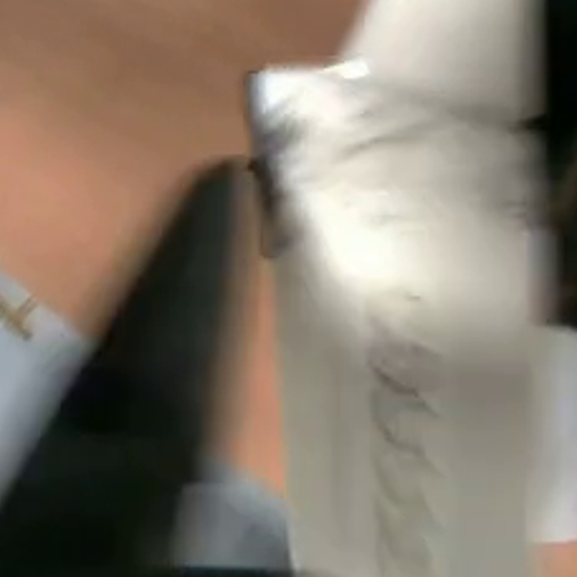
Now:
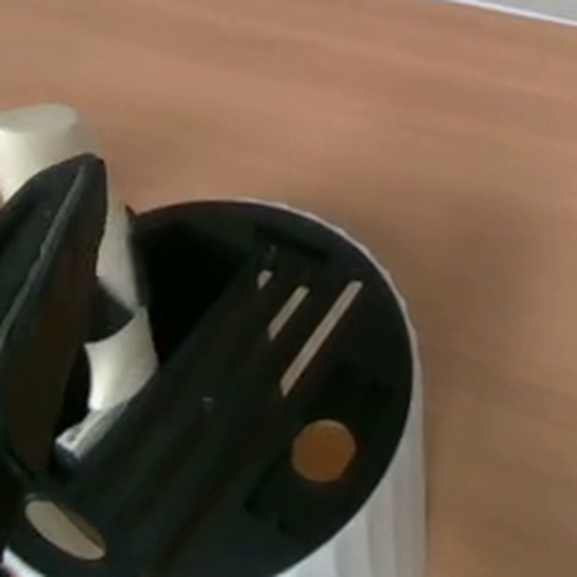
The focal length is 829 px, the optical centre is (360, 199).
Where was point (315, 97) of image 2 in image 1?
out of view
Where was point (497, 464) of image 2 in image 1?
out of view
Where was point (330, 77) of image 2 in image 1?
out of view
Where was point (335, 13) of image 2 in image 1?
out of view
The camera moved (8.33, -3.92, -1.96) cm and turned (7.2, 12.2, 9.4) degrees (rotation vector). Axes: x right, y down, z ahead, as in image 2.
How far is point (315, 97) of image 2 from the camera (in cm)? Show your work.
In image 1: out of view, so can't triangulate
Depth by eye ≈ 66.9 cm
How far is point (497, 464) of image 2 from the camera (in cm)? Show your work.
In image 1: out of view, so can't triangulate
Depth by eye ≈ 45.4 cm
